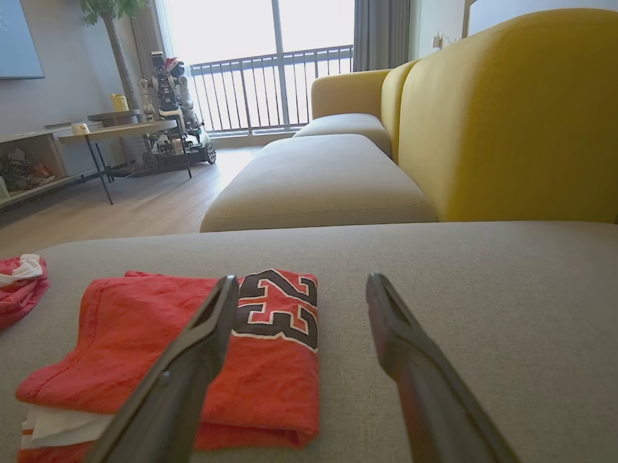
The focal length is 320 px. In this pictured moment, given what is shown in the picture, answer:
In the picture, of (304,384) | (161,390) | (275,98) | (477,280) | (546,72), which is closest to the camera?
(161,390)

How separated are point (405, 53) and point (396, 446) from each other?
390.0cm

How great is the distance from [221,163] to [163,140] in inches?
23.56

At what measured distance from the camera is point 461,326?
281 millimetres

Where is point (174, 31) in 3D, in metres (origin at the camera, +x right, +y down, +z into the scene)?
(-1.591, -2.372, 3.845)

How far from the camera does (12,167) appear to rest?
7.063 feet

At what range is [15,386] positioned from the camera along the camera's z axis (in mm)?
257

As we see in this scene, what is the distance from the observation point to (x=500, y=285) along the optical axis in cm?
33.3

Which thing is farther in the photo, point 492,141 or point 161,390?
point 492,141

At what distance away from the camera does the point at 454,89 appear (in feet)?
2.339

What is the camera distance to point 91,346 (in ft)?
0.825

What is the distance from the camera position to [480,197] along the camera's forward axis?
66.5 cm

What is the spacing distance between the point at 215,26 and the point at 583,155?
13.968 ft

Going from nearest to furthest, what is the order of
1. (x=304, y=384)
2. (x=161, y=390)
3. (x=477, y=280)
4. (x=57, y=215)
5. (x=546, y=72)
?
(x=161, y=390) → (x=304, y=384) → (x=477, y=280) → (x=546, y=72) → (x=57, y=215)

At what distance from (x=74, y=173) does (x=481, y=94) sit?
2.836m

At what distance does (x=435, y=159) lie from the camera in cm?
82.9

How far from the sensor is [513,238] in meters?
0.435

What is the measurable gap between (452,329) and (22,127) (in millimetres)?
3287

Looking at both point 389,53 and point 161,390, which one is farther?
point 389,53

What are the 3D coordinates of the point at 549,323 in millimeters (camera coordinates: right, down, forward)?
(212, 81, 277)

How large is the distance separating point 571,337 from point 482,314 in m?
0.068

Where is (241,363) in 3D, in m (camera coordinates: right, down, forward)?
(-0.049, 0.096, 0.222)
